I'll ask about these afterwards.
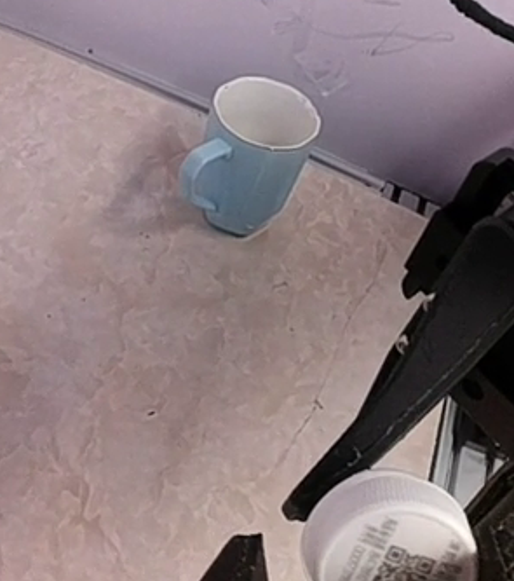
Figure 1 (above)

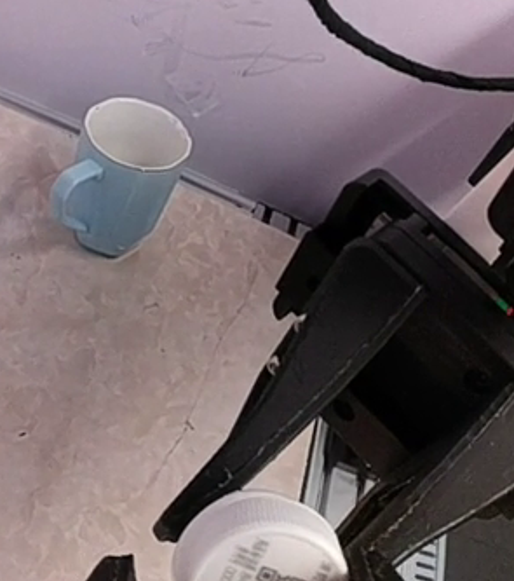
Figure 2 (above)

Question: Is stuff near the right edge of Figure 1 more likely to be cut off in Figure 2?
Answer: no

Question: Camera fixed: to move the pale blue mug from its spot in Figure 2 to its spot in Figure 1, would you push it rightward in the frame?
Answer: yes

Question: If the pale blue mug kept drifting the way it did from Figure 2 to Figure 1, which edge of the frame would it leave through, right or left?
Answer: right

